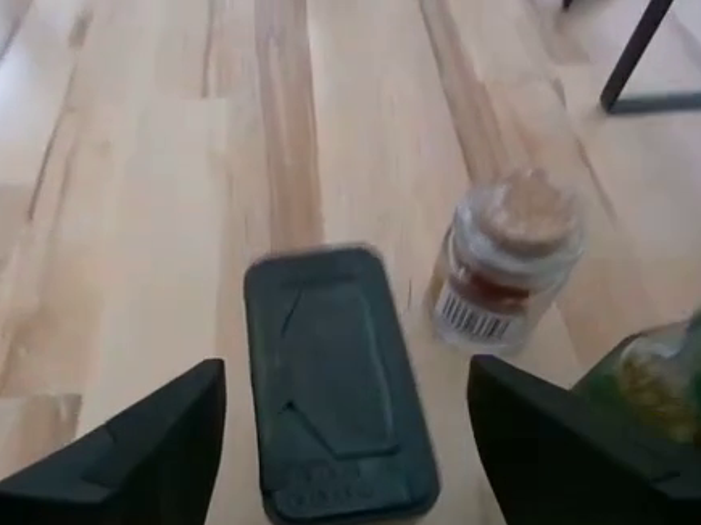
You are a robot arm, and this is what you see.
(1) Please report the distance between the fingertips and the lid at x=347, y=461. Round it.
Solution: 0.02 meters
